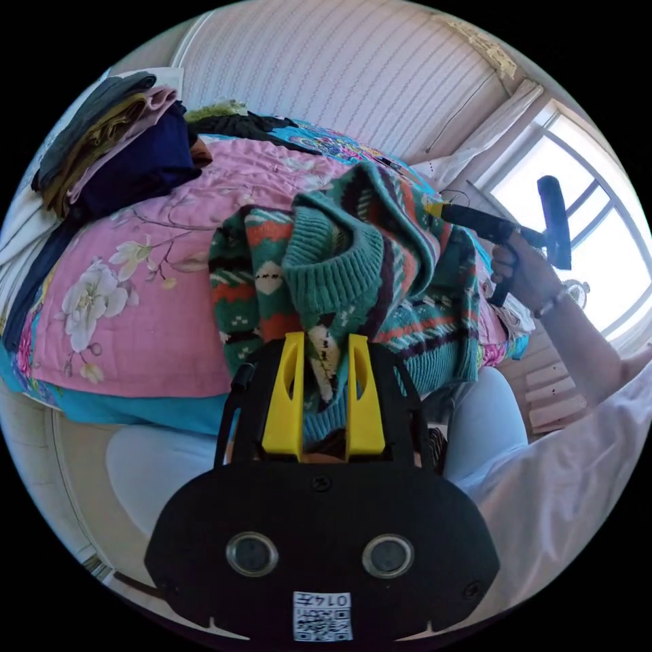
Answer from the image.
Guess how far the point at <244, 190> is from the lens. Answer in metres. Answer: around 0.344 m
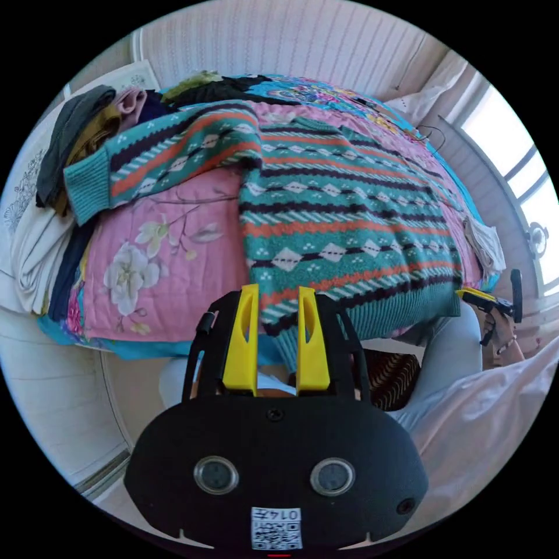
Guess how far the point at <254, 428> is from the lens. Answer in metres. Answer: around 0.041 m
